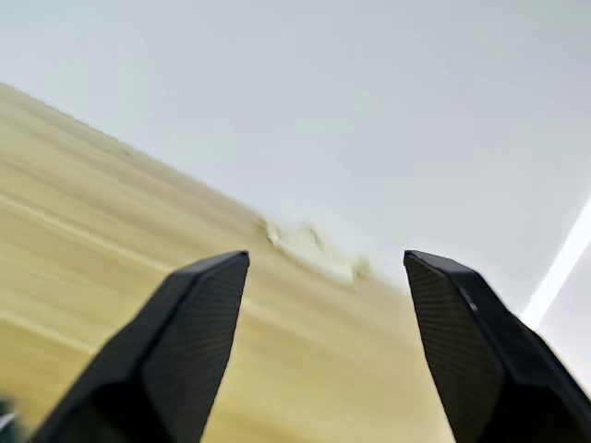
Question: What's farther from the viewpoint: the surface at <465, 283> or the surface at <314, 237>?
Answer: The surface at <314, 237>.

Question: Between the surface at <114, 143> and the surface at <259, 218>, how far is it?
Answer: 30.1 centimeters.

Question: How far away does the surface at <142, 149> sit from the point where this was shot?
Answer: 55.5 centimeters.

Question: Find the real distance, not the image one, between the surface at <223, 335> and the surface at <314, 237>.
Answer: 52.8 centimeters.

